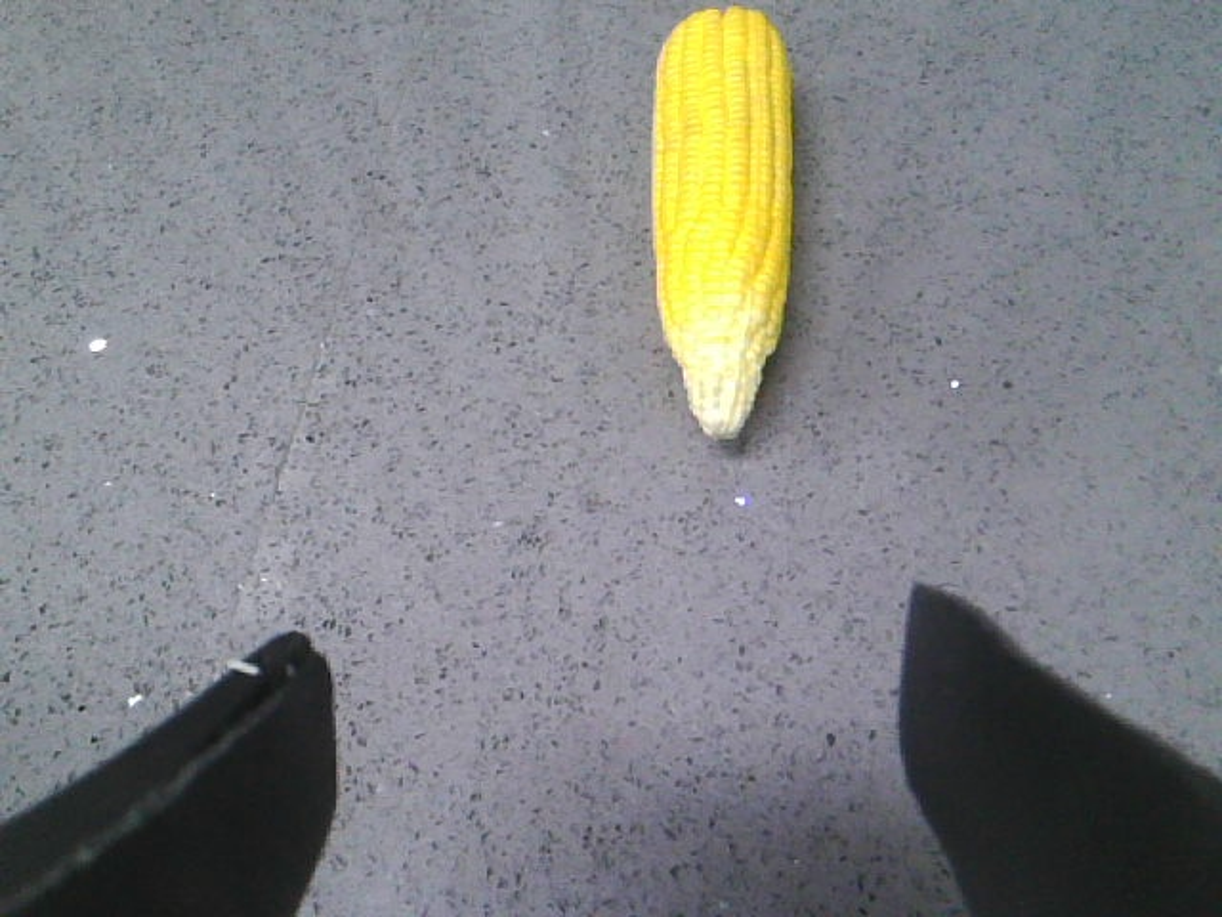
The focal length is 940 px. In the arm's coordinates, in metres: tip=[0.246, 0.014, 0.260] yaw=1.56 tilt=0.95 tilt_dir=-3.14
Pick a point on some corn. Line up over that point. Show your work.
Corn: pixel (722, 104)
Where the gripper would land: (648, 893)
Offset right in the picture ≈ 0.036 m
Offset up in the picture ≈ 0.241 m
Picture right, in the arm's axes = (cos(yaw), sin(yaw)) = (cos(1.56), sin(1.56)) = (0.011, 1.000)
Picture up, in the arm's axes = (-sin(yaw), cos(yaw)) = (-1.000, 0.011)
Move = offset right · picture right + offset up · picture up = 0.036 · (0.011, 1.000) + 0.241 · (-1.000, 0.011) = (-0.241, 0.039) m
Goal = tip + move = (0.246, 0.014) + (-0.241, 0.039) = (0.005, 0.053) m
Length of the move = √((-0.241)² + 0.039²) = 0.244 m
Lined up before the move (within 0.02 m)? 0.244 ≥ 0.02, so no
